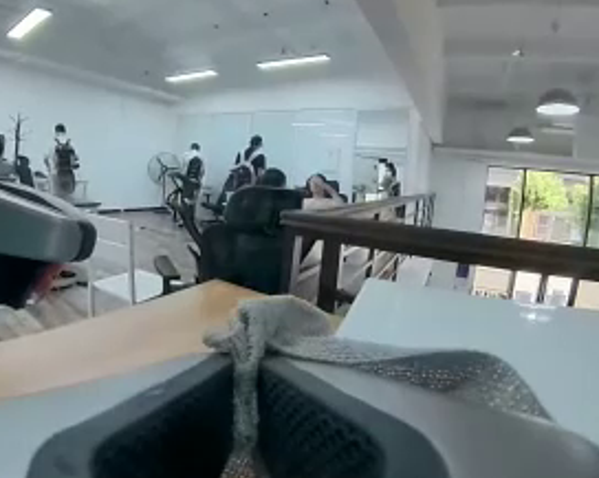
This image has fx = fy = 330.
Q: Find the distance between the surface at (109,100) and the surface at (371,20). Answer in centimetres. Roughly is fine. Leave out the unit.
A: 532
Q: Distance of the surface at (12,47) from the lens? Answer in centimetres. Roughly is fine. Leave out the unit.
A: 340
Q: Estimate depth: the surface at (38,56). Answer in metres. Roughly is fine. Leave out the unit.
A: 3.79
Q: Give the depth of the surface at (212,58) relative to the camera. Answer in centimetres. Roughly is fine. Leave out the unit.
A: 570
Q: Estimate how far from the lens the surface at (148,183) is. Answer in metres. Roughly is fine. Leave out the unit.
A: 6.25
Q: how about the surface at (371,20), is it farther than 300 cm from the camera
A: nope
